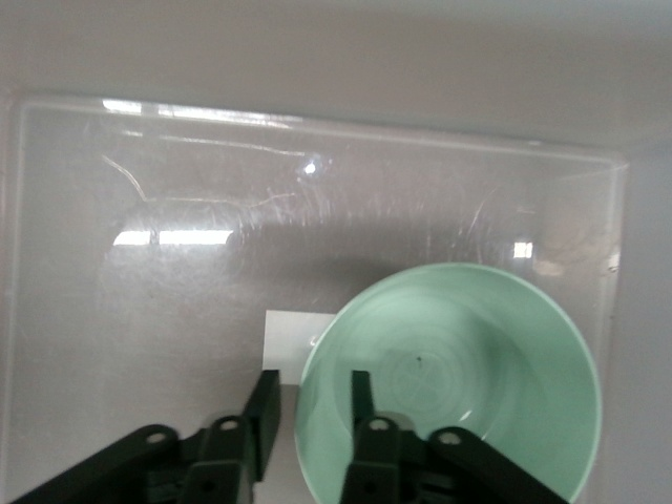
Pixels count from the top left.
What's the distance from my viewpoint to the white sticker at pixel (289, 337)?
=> Estimated at 197 millimeters.
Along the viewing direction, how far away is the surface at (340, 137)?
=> I'd estimate 195 millimeters.
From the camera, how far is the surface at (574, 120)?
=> Roughly 172 millimeters.
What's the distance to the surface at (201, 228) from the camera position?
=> 192 millimeters.
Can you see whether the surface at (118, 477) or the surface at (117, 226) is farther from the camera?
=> That would be the surface at (117, 226).
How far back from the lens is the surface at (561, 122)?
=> I'd say 176 millimeters.
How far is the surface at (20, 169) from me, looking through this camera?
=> Estimated at 184 millimeters.
